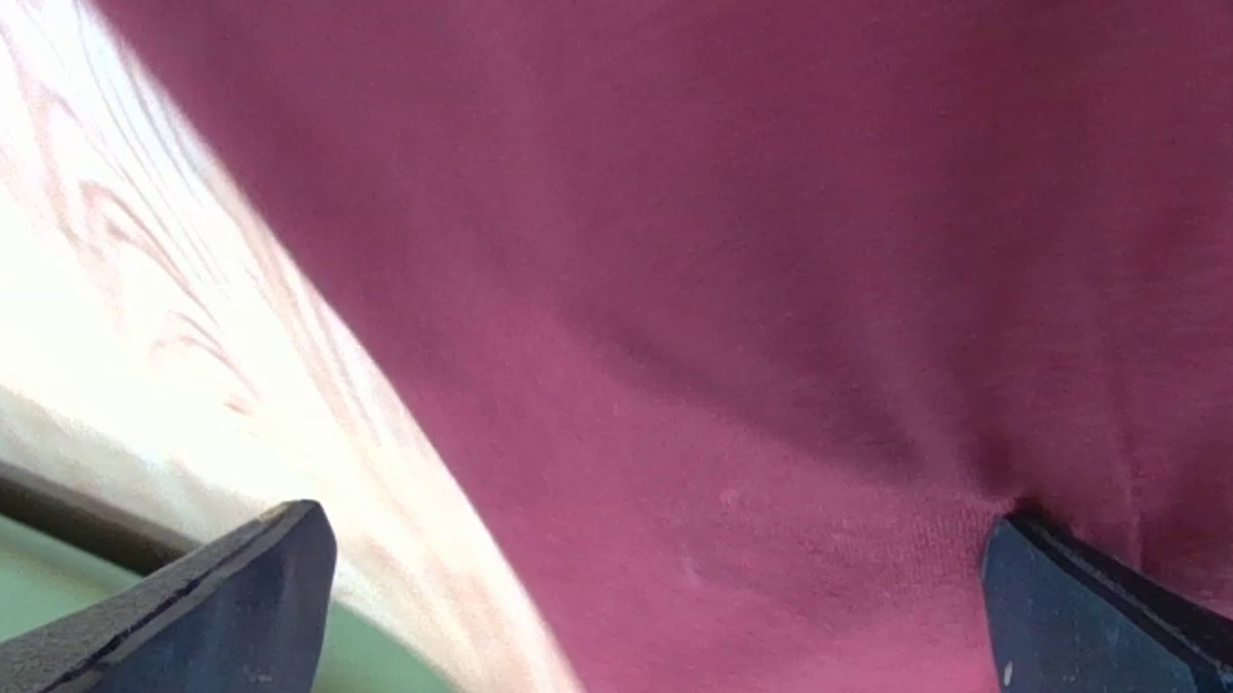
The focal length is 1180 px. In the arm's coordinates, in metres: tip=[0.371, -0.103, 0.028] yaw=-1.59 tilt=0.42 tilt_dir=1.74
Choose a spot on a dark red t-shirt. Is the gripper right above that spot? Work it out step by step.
Dark red t-shirt: pixel (911, 127)
Going straight down, the gripper lands at: (706, 445)
Error right in the picture ≈ 0.017 m
Error up in the picture ≈ 0.058 m
Picture right, in the arm's axes = (cos(yaw), sin(yaw)) = (cos(-1.59), sin(-1.59)) = (-0.019, -1.000)
Picture up, in the arm's axes = (-sin(yaw), cos(yaw)) = (1.000, -0.019)
Move = error right · picture right + error up · picture up = 0.017 · (-0.019, -1.000) + 0.058 · (1.000, -0.019) = (0.058, -0.018) m
New position = tip + move = (0.371, -0.103) + (0.058, -0.018) = (0.429, -0.121) m
Distance to move = √(0.058² + (-0.018)²) = 0.061 m
Lined up (within 0.02 m)? 0.061 ≥ 0.02, so no
